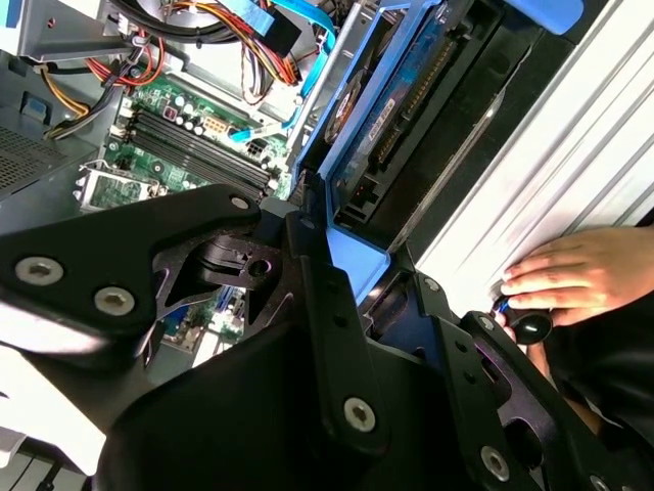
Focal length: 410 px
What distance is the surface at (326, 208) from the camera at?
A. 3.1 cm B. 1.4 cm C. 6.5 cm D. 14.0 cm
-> D. 14.0 cm
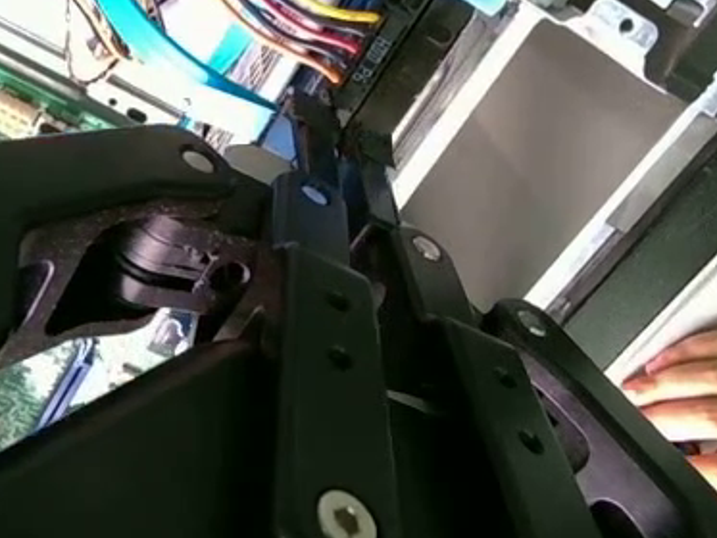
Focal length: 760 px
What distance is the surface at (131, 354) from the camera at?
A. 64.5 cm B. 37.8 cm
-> B. 37.8 cm
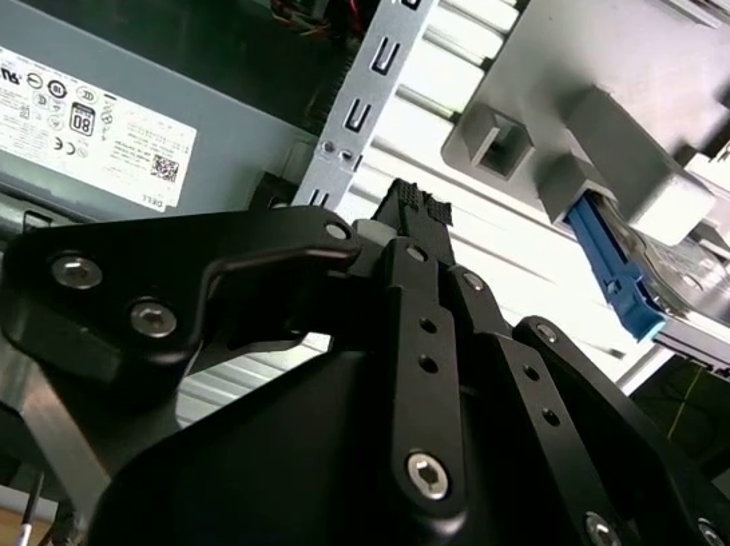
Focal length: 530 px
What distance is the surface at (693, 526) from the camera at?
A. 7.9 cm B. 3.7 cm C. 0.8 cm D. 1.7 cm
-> A. 7.9 cm
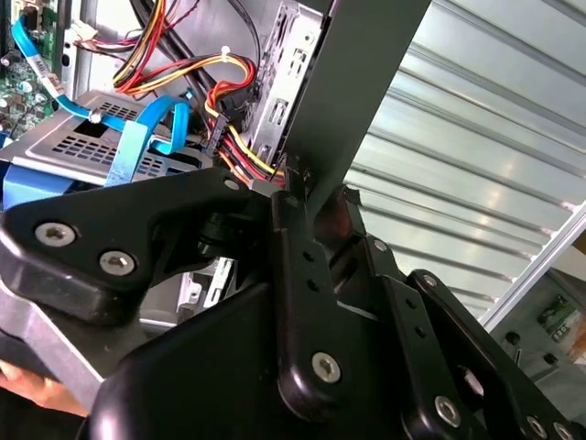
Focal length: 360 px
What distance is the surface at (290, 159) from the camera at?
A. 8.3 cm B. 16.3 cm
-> B. 16.3 cm
